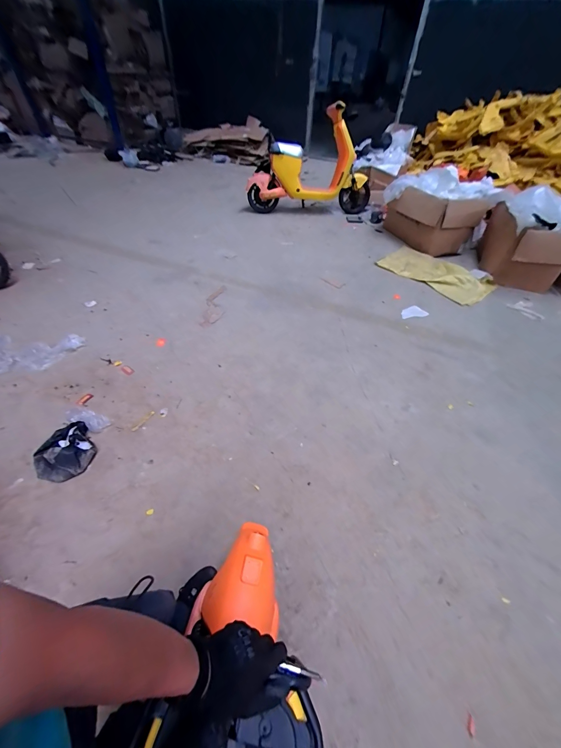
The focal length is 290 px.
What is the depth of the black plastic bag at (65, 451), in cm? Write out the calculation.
Edges: (35, 472), (95, 444)
True size ≈ 32.7 cm
Size in pixels = √((95 − 35)² + (472 − 444)²) = 66 px
Distance from the camera = focal length × true size ÷ size in pixels = 290 × 32.7 ÷ 66 = 143.7 cm
